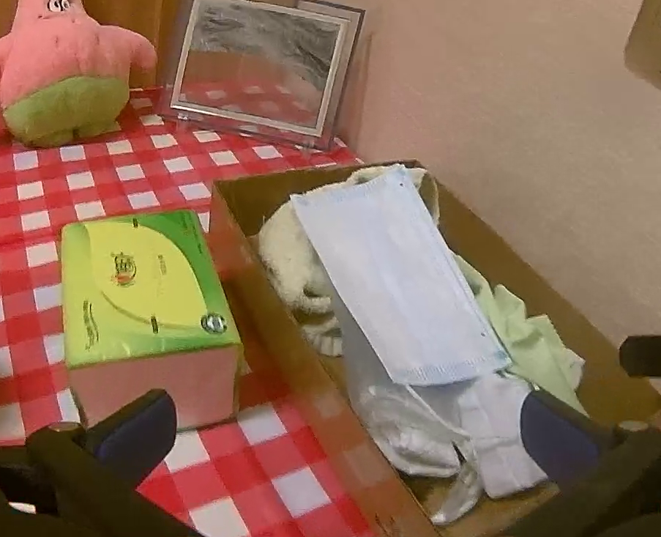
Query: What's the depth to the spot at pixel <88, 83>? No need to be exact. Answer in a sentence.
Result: The camera is separated from the spot at pixel <88, 83> by 533 millimetres.
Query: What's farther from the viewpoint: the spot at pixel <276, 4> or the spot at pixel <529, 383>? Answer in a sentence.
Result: Between the spot at pixel <276, 4> and the spot at pixel <529, 383>, the greater distance from the camera belongs to the spot at pixel <276, 4>.
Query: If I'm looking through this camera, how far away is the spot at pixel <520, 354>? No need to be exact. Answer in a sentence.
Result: The spot at pixel <520, 354> sits 324 millimetres from the camera.
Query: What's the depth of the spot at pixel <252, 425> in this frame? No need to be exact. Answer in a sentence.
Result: Relative to the camera, the spot at pixel <252, 425> sits at a depth of 347 millimetres.
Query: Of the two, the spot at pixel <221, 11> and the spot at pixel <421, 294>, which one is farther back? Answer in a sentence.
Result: In this photo, of the spot at pixel <221, 11> and the spot at pixel <421, 294>, the more distant one is the spot at pixel <221, 11>.
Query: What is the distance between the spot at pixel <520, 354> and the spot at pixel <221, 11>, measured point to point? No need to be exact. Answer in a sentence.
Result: The distance of the spot at pixel <520, 354> from the spot at pixel <221, 11> is about 513 millimetres.
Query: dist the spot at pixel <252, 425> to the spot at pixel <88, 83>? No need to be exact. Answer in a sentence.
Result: The estimated distance from the spot at pixel <88, 83> to the spot at pixel <252, 425> is 414 millimetres.
